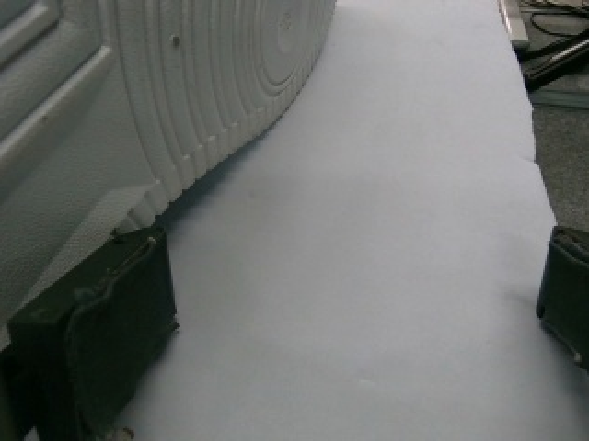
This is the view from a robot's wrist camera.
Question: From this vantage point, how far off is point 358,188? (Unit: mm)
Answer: 127 mm

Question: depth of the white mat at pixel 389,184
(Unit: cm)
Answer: 12.7 cm

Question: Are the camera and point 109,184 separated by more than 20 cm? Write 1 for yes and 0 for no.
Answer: 0

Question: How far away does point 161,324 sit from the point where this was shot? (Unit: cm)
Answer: 8.2 cm

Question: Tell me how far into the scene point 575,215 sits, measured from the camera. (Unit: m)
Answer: 0.892 m

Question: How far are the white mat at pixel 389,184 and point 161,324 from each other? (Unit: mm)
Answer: 80 mm

